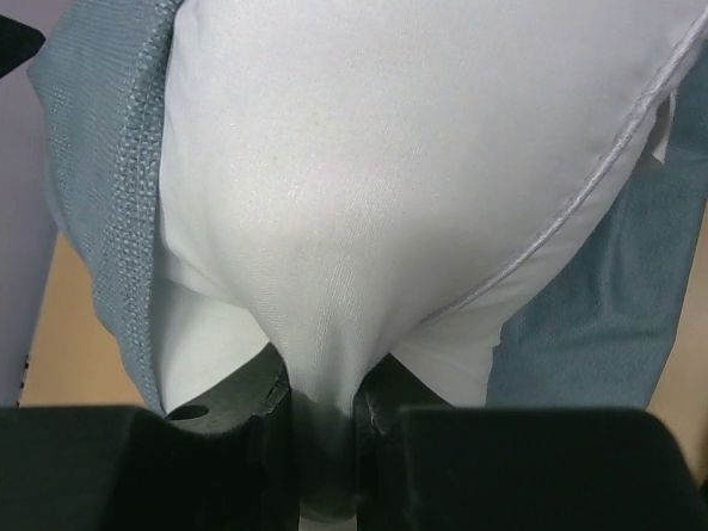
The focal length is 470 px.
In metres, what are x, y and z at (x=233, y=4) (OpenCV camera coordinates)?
(-0.030, -0.065, 0.115)

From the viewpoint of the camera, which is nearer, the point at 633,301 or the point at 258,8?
the point at 258,8

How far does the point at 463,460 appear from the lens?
32 millimetres

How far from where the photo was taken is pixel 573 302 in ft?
1.117

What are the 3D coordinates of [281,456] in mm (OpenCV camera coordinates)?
(-12, 32, 78)

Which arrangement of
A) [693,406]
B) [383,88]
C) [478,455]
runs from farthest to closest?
[693,406] > [383,88] > [478,455]

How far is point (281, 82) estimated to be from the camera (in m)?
0.110

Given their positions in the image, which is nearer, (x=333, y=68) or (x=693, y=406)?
(x=333, y=68)

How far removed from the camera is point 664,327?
1.059 feet

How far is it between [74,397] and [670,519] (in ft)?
2.331

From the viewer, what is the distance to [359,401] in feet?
0.267

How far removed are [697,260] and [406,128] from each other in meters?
0.309

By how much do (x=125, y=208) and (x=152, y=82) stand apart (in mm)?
39

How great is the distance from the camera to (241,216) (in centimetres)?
10.9

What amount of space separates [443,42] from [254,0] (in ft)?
0.154

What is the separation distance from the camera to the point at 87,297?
24.56 inches

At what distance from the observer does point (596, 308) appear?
339mm

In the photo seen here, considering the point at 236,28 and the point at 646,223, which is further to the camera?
the point at 646,223

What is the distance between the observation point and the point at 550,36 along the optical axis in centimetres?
11.2

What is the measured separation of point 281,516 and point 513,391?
0.981 ft

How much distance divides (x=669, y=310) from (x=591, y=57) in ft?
0.894

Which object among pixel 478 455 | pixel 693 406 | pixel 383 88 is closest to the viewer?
pixel 478 455

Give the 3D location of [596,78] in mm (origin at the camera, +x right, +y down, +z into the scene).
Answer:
(61, -47, 118)
